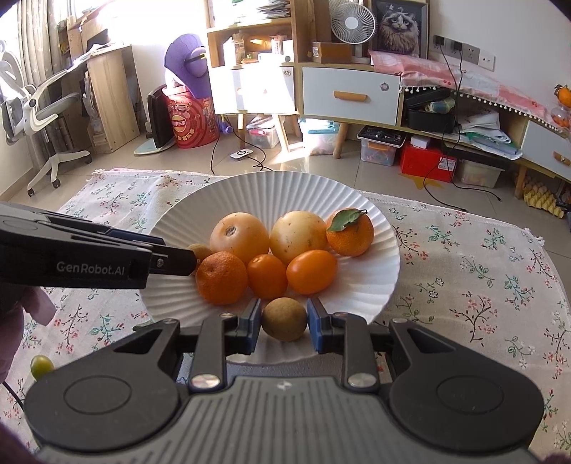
Input: What's the camera depth reading for pixel [379, 102] (mm)?
Output: ~820 millimetres
Input: What's the camera depth reading for pixel [65, 181] (mm)?
Output: ~1234 millimetres
Input: What's the camera depth reading for pixel [166, 62] (mm)?
Output: ~880 millimetres
Input: What's the camera depth reading for pixel [308, 318] (mm)?
Output: ~135 millimetres
Input: What's the camera depth reading for pixel [180, 147] (mm)?
Output: ~1274 millimetres
Input: What's the camera depth reading for pixel [114, 177] (mm)?
Output: ~408 millimetres
